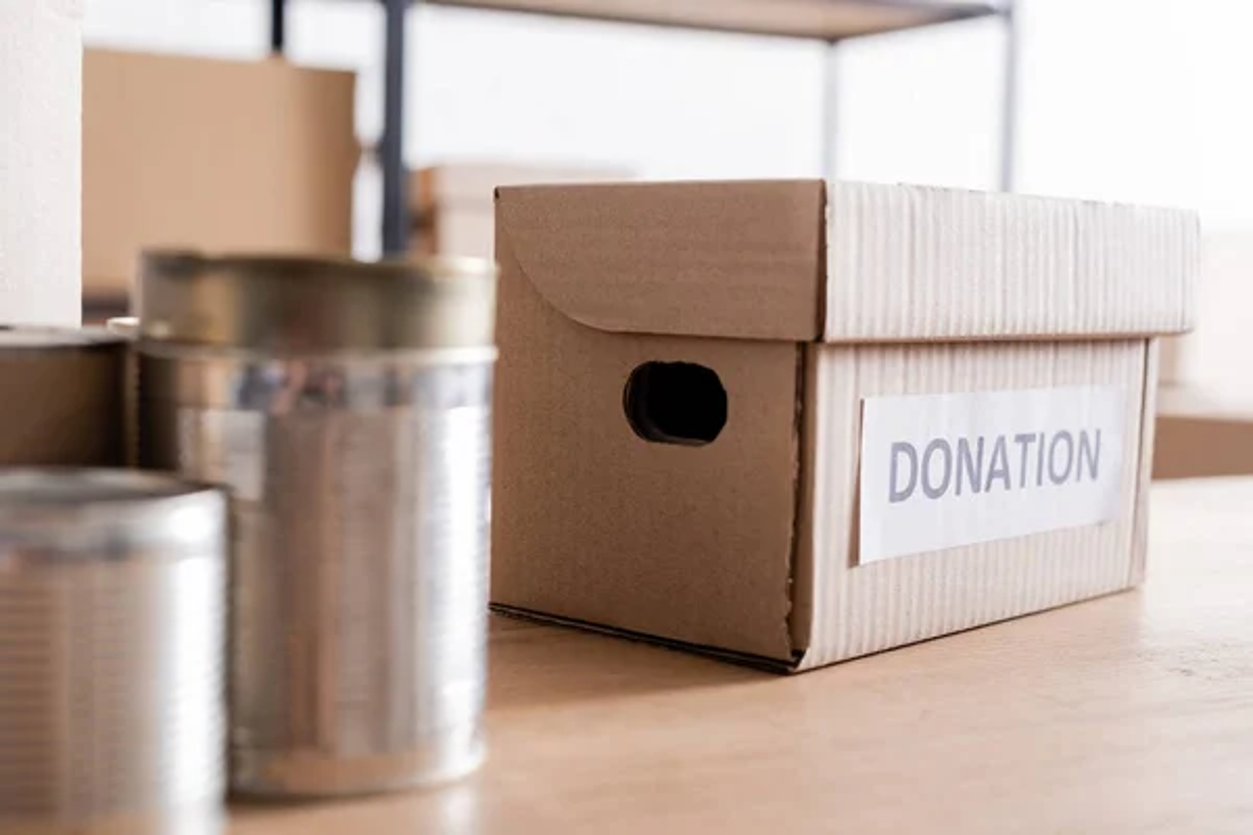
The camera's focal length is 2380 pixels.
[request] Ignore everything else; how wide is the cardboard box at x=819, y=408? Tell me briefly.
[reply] 0.27 m, roughly.
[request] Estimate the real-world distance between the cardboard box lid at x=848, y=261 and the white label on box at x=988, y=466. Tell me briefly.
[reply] About 0.21 m apart.
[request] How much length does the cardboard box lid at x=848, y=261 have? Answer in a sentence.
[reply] I'd say 0.37 m.
